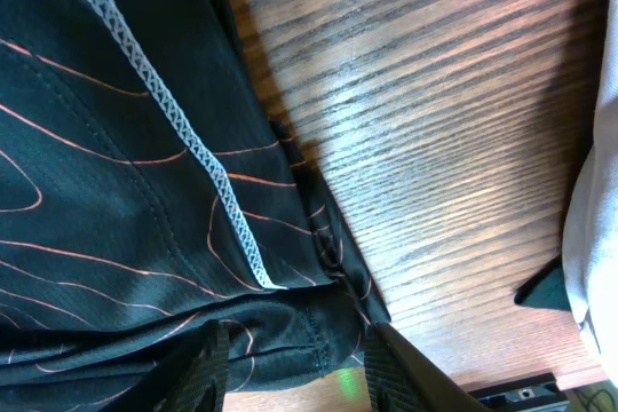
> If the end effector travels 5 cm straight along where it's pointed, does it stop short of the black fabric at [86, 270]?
No.
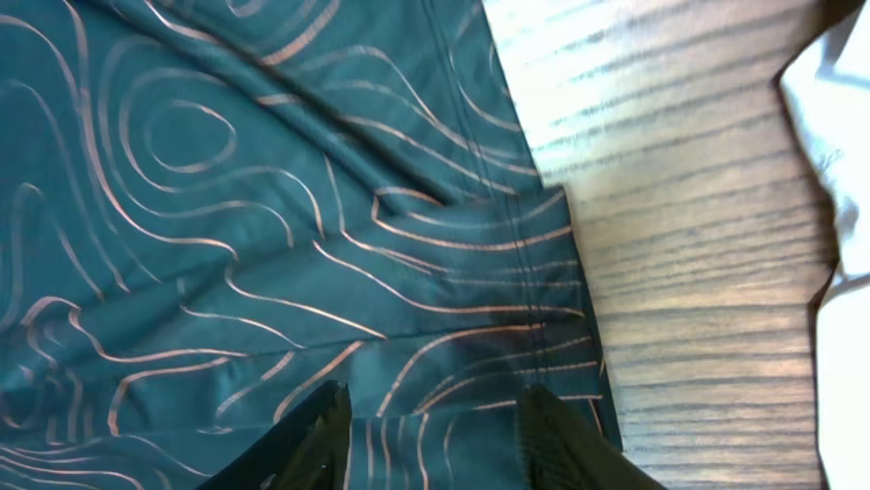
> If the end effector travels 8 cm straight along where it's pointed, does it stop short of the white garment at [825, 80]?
No.
